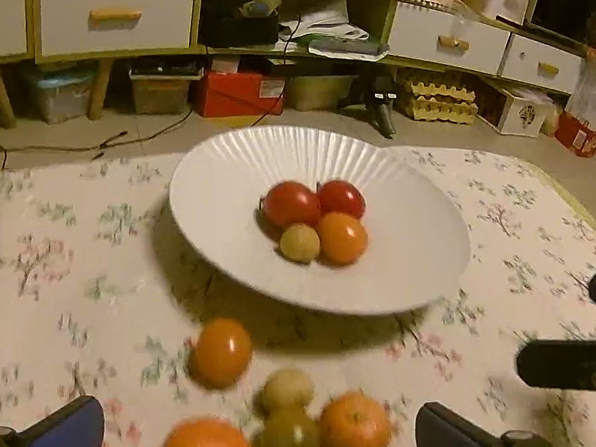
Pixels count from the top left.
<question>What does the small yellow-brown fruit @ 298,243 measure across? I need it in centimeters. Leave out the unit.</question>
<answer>2.7</answer>
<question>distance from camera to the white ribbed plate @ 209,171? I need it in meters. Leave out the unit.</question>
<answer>0.340</answer>
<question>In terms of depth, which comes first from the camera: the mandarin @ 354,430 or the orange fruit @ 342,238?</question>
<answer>mandarin</answer>
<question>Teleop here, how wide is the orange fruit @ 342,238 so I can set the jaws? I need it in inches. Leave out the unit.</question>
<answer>1.3</answer>
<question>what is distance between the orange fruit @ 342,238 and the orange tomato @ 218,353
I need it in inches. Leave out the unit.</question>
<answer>4.9</answer>
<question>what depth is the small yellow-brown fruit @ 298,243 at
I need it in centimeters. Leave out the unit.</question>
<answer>31.2</answer>
